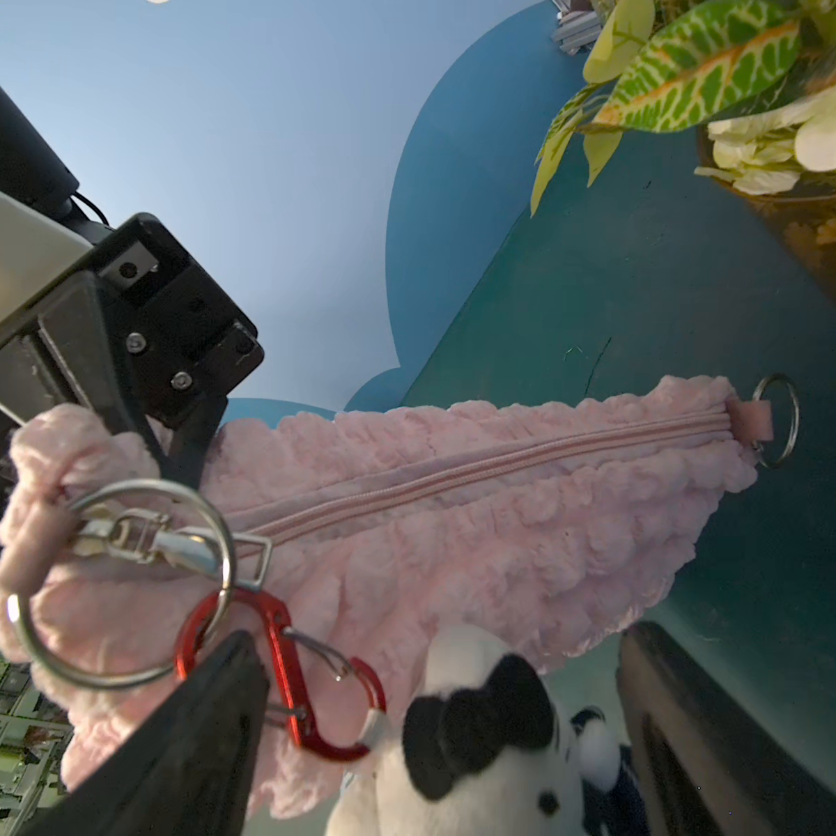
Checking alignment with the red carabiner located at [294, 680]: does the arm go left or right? Left.
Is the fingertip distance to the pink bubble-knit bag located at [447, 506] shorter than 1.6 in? No.
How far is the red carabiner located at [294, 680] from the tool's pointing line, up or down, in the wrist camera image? Down: 1.0 in.
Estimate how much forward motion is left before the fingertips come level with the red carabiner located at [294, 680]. 0.5 in.
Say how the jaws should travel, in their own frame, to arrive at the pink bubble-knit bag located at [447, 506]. Right: 0.2 in, down: 0.9 in, forward: 2.9 in.
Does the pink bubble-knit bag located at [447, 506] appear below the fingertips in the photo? No.
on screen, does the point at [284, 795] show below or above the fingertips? Below.
